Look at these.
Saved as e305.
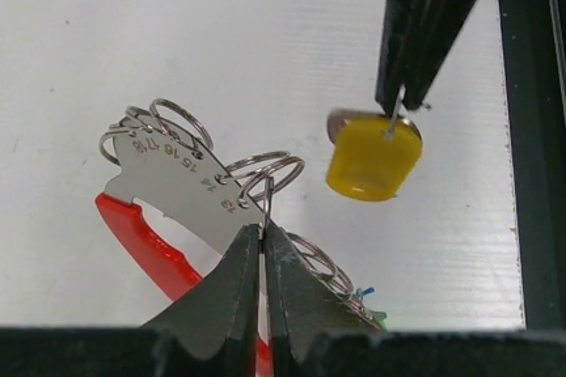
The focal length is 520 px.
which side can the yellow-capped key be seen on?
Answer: right
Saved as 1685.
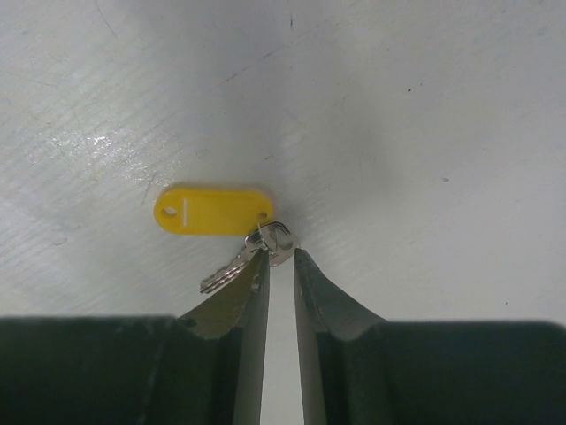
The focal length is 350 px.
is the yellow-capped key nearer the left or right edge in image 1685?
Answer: left
